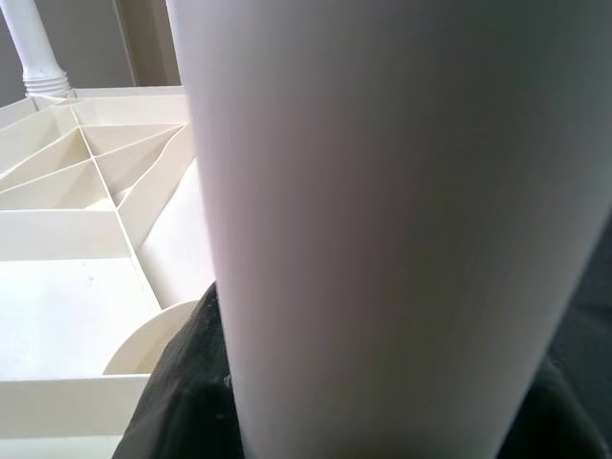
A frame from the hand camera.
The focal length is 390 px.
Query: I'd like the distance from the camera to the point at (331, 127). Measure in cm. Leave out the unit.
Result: 4.3
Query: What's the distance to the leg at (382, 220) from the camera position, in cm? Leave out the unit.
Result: 4.6
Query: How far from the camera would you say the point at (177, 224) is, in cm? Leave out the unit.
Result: 26.0
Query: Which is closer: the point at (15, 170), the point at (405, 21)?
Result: point at (405, 21)
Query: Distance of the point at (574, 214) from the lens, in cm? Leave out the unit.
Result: 4.9
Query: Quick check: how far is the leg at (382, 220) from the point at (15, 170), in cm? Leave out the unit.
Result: 37.6
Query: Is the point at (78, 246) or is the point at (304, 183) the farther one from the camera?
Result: point at (78, 246)
